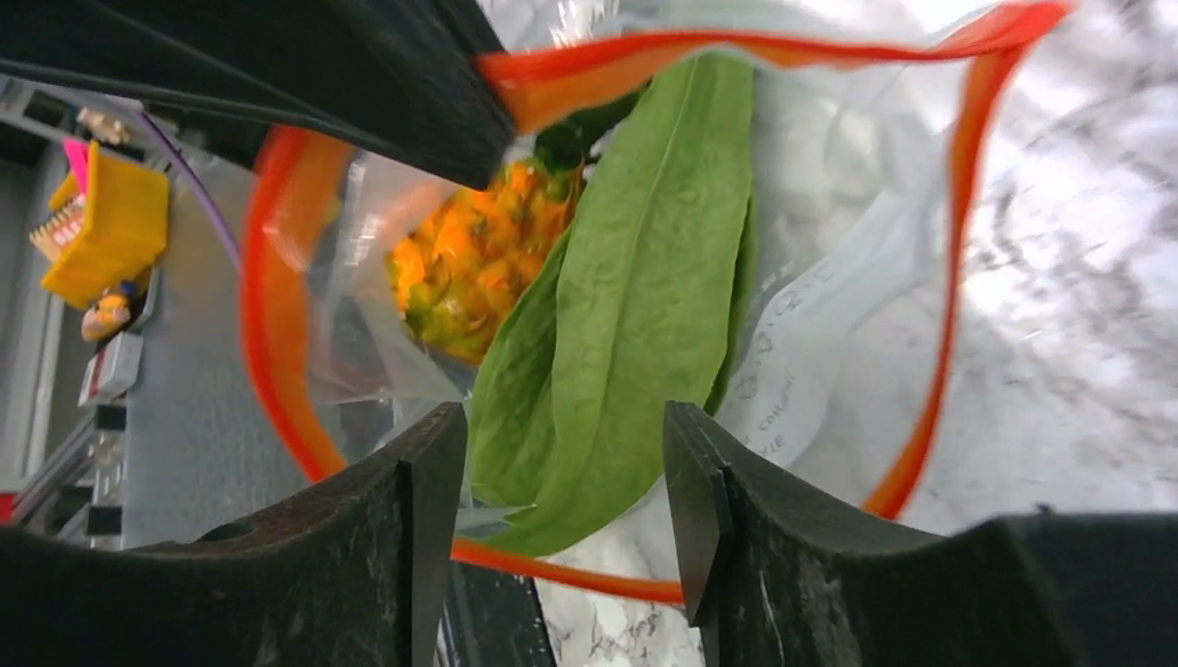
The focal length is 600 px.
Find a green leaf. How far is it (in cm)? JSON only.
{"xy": [648, 271], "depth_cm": 21.2}
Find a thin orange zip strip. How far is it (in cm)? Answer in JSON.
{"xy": [553, 82], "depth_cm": 8.6}
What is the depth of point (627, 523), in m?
0.262
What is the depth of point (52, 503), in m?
0.697
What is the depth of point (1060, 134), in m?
0.197
